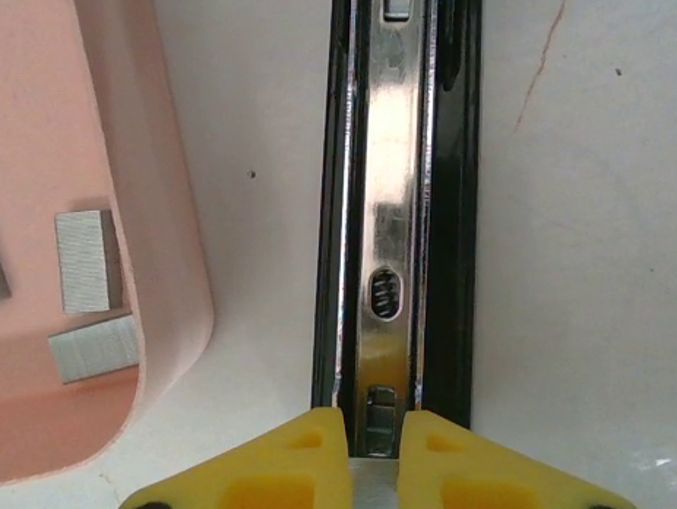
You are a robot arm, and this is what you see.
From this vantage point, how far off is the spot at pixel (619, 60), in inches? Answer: 4.7
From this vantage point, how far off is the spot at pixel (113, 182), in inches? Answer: 3.8
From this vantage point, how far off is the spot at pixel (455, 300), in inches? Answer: 4.5
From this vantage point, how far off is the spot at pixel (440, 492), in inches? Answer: 2.6
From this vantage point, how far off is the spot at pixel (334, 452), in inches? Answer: 3.0
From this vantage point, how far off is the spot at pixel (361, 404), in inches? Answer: 4.0
